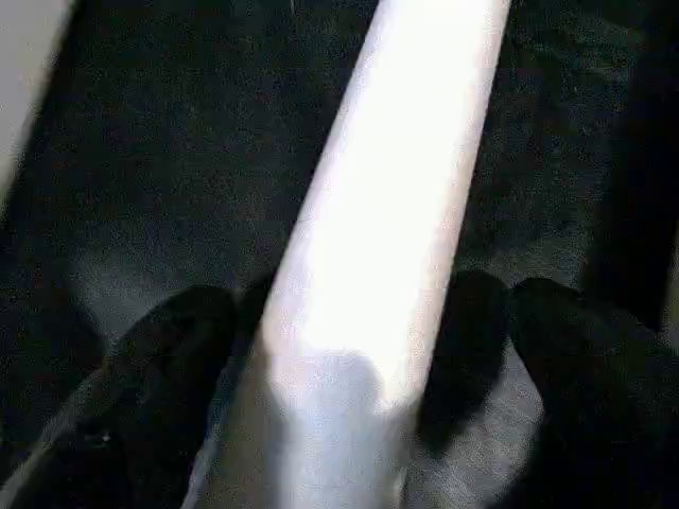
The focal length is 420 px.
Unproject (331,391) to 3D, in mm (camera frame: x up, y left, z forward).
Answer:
(-25, 2, 79)

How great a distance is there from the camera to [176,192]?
0.135m

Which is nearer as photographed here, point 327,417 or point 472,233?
point 327,417

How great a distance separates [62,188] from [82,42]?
0.052m

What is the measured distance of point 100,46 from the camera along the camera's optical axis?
0.473 feet

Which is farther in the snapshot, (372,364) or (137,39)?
(137,39)

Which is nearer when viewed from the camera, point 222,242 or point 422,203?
point 422,203

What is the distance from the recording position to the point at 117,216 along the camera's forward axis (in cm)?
13.5

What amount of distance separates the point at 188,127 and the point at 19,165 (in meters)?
0.059

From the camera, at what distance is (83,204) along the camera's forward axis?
13.7 centimetres

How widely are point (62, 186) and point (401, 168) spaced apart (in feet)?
0.377

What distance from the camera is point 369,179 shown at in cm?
9.2

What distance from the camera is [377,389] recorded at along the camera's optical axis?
0.081 meters

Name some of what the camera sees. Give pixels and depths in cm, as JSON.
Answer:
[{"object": "leg", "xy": [371, 244], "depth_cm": 8.7}]

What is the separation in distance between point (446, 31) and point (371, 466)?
0.098 m

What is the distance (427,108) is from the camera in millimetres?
95

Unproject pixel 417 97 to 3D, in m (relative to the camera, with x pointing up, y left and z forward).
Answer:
(0.037, -0.018, 0.095)

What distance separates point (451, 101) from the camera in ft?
0.318
